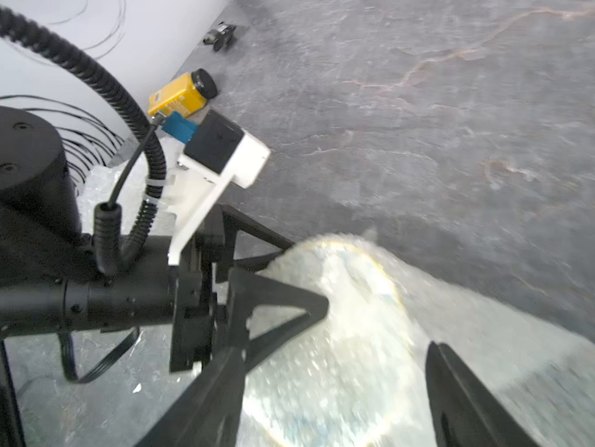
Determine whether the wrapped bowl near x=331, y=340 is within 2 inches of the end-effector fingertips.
nope
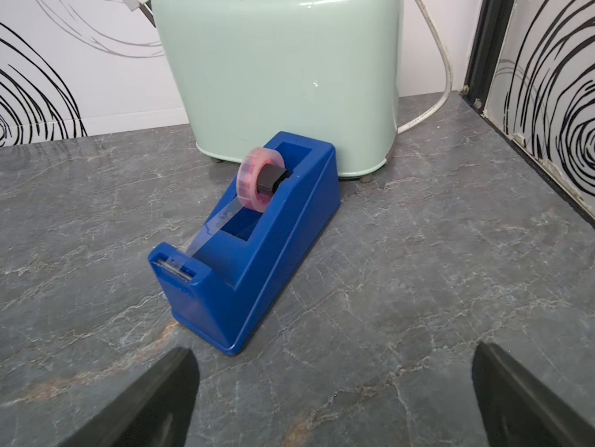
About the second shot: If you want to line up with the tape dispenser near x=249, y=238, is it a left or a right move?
left
